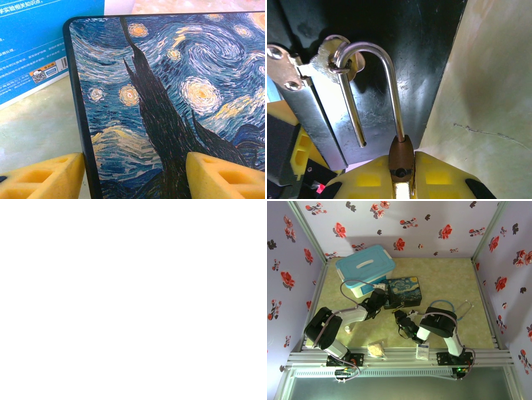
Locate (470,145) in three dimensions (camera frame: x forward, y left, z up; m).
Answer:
(0.081, -0.035, -0.023)

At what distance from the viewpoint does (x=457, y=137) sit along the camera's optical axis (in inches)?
3.62

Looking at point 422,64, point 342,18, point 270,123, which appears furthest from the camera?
point 270,123

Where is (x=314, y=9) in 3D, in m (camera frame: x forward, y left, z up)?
(0.056, 0.030, 0.032)

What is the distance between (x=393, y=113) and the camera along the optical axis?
82 millimetres

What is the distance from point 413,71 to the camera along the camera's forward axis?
85mm

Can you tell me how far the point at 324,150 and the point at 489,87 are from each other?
116mm

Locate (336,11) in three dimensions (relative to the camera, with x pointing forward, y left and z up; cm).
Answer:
(5.7, 2.3, 3.1)

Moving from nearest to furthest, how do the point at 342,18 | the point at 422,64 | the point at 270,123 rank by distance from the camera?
the point at 342,18
the point at 422,64
the point at 270,123

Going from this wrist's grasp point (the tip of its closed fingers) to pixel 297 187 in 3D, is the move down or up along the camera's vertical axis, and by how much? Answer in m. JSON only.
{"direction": "down", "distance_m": 0.023}

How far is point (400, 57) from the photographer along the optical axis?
0.076 metres

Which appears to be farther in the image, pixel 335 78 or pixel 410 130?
pixel 410 130

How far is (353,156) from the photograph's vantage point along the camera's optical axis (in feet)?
0.437

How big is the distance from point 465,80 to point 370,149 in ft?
0.297

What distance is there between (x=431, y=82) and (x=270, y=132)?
0.359ft

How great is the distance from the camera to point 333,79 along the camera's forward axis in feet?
0.241

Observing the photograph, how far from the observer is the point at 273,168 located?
95mm

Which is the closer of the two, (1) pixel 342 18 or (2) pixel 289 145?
(1) pixel 342 18

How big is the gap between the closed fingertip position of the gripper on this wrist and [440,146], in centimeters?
3.4

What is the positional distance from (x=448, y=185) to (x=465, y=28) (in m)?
0.066

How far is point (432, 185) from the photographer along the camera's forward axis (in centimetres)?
6.0

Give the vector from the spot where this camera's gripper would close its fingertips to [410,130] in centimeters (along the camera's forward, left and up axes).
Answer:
(3.8, -0.6, 1.2)

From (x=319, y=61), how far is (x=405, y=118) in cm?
6.9

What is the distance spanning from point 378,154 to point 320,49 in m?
0.100

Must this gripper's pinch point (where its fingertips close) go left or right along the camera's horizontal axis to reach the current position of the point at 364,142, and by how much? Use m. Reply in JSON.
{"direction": "left", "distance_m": 0.022}

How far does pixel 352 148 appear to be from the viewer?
12.4 cm

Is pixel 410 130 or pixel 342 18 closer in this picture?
pixel 342 18
